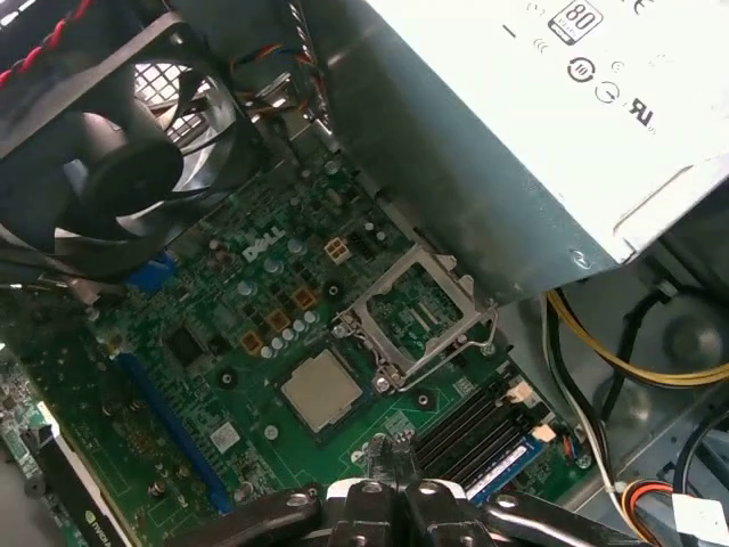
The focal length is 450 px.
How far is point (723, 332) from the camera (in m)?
0.24
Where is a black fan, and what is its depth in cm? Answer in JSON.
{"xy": [108, 148], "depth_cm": 14.4}
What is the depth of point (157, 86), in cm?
17.4
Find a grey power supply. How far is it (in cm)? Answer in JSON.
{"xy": [512, 137], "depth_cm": 10.8}
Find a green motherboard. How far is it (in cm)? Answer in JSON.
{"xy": [216, 341], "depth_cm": 24.9}
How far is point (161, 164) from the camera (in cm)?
16.3
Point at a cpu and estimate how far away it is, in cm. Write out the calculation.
Location: (321, 388)
Endpoints: (302, 362), (342, 417)
Size in the image = √((342 − 302)² + (417 − 362)²) = 68 px
Physical size ≈ 3.5 cm
Distance from the camera = focal length × physical size / size in the image = 450 × 3.5 / 68 = 23.2 cm
